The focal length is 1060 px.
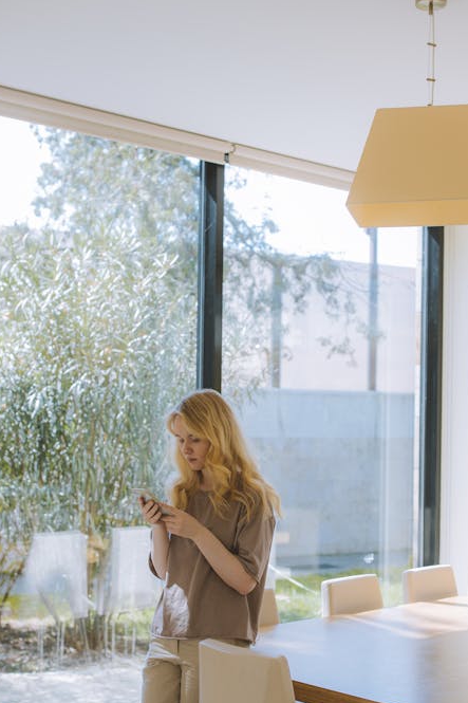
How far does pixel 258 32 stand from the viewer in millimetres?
3767

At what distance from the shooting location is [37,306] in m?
4.62

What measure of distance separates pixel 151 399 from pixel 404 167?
2.13 meters

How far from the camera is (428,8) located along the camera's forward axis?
3521 mm

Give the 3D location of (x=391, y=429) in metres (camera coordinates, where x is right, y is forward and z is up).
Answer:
(0.97, 6.50, -0.48)

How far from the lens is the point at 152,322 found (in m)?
5.03

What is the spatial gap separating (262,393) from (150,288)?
3.05 ft

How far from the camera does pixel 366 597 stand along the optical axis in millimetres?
4254

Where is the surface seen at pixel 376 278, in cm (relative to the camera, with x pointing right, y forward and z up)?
(86, 639, 44)

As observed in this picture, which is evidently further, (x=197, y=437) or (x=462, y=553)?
(x=462, y=553)

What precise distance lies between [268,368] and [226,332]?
37 cm

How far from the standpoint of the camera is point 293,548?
5727mm

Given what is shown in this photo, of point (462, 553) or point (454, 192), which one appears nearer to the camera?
point (454, 192)

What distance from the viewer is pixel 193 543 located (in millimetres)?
3135

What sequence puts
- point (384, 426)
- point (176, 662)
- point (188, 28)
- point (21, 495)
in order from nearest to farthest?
point (176, 662)
point (188, 28)
point (21, 495)
point (384, 426)

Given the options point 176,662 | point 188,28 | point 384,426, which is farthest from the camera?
point 384,426

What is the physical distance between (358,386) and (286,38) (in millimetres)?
2820

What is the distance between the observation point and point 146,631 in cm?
491

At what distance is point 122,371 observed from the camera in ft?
16.0

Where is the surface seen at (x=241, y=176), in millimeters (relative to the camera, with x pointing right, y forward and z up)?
(39, 5441, 886)

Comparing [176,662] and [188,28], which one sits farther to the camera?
[188,28]

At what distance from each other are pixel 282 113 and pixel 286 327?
1348 mm

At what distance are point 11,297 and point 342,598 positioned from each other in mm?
1863
